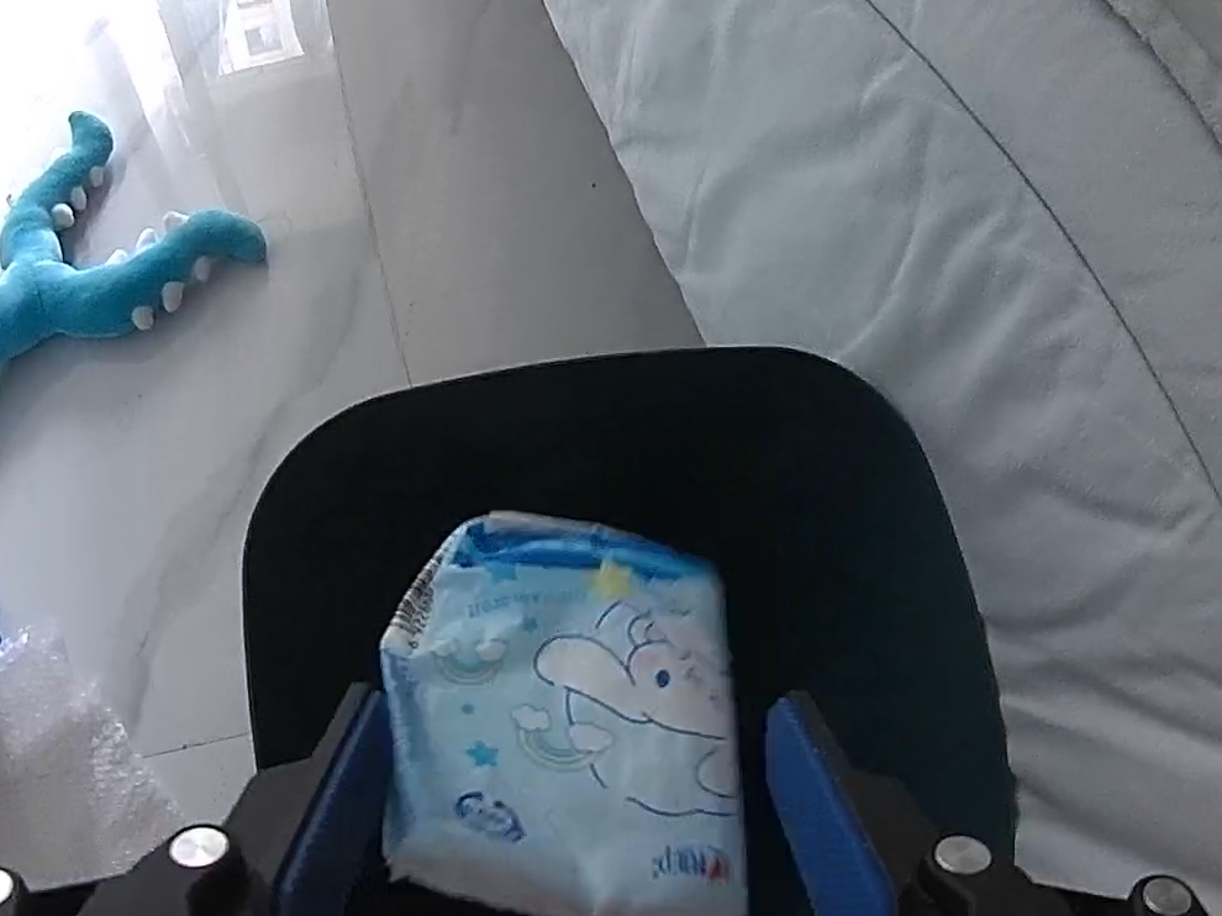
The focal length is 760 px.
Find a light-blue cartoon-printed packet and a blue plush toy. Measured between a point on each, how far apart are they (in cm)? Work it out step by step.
Light-blue cartoon-printed packet: at (583, 728), depth ≈ 10.4 cm
Blue plush toy: at (61, 282), depth ≈ 46.3 cm
Difference in the image plane ≈ 44.2 cm
Depth difference = 46.3 - 10.4 = 35.9 cm
Total distance = √(difference in the image plane² + depth difference²) = √(44.2² + 35.9²) = 56.9 cm
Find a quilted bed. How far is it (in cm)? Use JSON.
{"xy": [951, 184], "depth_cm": 18.8}
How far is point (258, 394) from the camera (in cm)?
50.5
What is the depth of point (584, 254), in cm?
57.7
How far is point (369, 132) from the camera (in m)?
0.59
